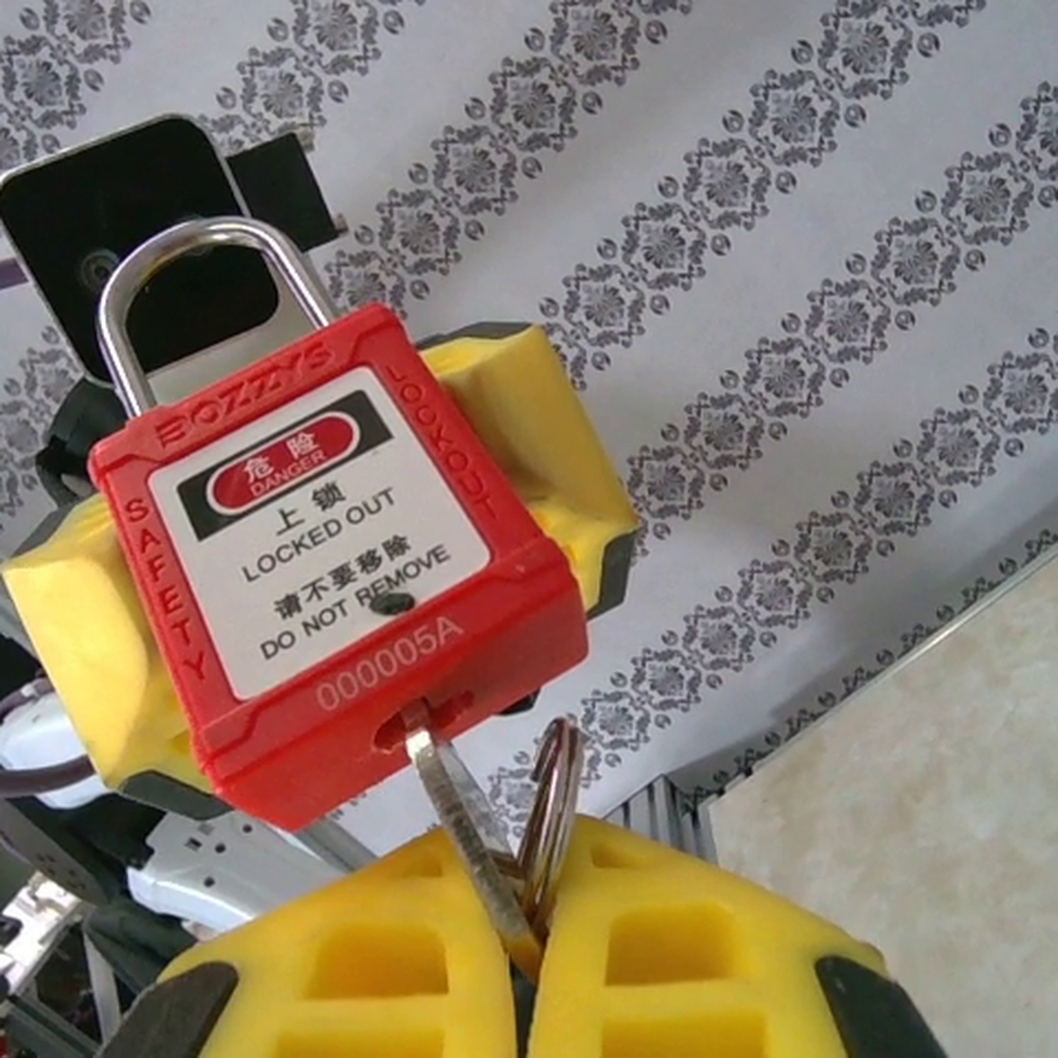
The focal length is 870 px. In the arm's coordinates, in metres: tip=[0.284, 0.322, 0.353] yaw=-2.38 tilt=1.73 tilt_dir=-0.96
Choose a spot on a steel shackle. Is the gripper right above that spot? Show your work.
Steel shackle: pixel (133, 391)
Going straight down, the gripper lands at: (513, 865)
Gap right in the image ~ -0.001 m
Gap up in the image ~ 0.031 m
Image right, in the arm's axes = (cos(yaw), sin(yaw)) = (cos(-2.38), sin(-2.38)) = (-0.724, -0.690)
Image up, in the arm's axes = (-sin(yaw), cos(yaw)) = (0.690, -0.724)
Move = gap right * image right + gap up * image up = -0.001 * (-0.724, -0.690) + 0.031 * (0.690, -0.724) = (0.022, -0.022) m
Goal = tip + move = (0.284, 0.322) + (0.022, -0.022) = (0.306, 0.300) m
Length of the move = sqrt(0.022**2 + (-0.022)**2) = 0.031 m
Lined up (within 0.02 m)? 0.031 >= 0.02, so no
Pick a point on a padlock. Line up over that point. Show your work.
Padlock: pixel (342, 567)
Going straight down, the gripper lands at: (513, 865)
Gap right in the image ~ 0.011 m, ignoring height (the point only appears left of the landing spot because of the viewpoint)
Gap up in the image ~ -0.001 m
Image right, in the arm's axes = (cos(yaw), sin(yaw)) = (cos(-2.38), sin(-2.38)) = (-0.724, -0.690)
Image up, in the arm's axes = (-sin(yaw), cos(yaw)) = (0.690, -0.724)
Move = gap right * image right + gap up * image up = 0.011 * (-0.724, -0.690) + (-0.001) * (0.690, -0.724) = (-0.009, -0.007) m
Goal = tip + move = (0.284, 0.322) + (-0.009, -0.007) = (0.275, 0.315) m
Length of the move = sqrt((-0.009)**2 + (-0.007)**2) = 0.011 m
Lined up before moving (within 0.02 m)? 0.011 < 0.02, so yes
